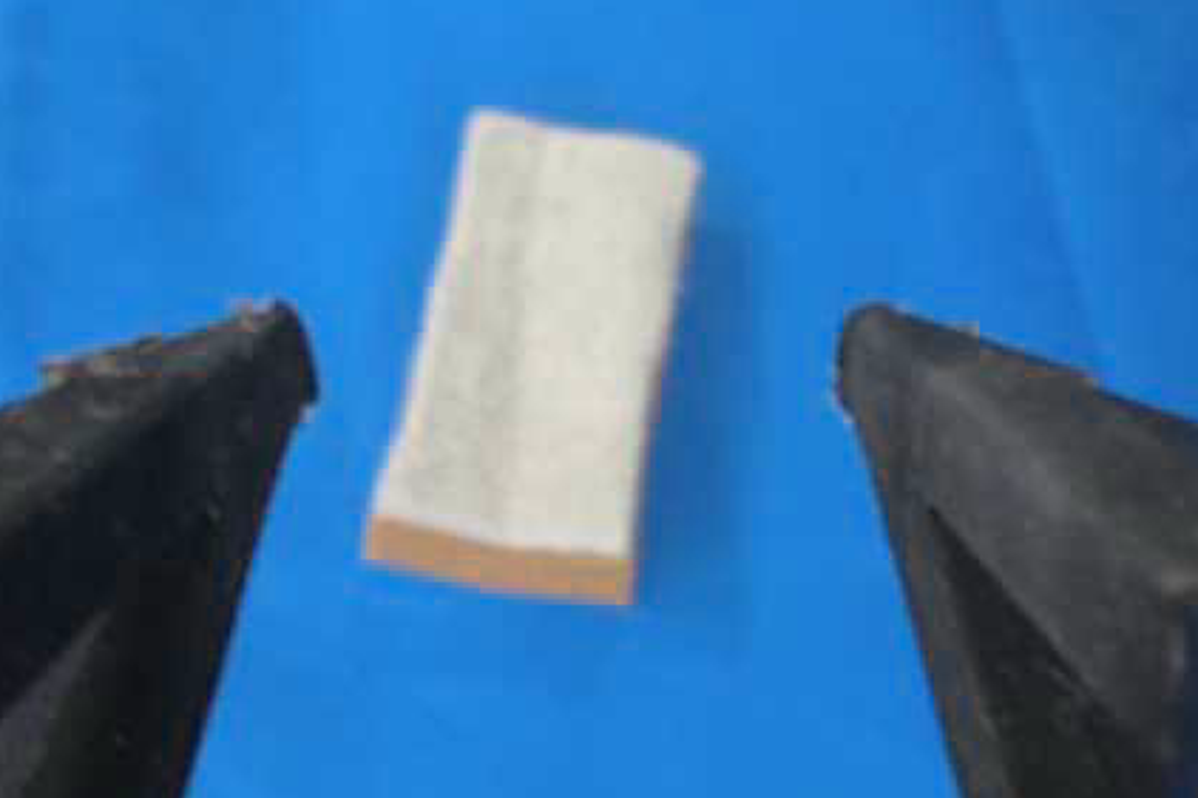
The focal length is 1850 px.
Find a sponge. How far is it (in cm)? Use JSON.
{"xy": [537, 347], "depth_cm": 41.2}
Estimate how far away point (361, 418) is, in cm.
43.1
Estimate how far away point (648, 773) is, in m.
0.392
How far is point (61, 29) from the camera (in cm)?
48.5
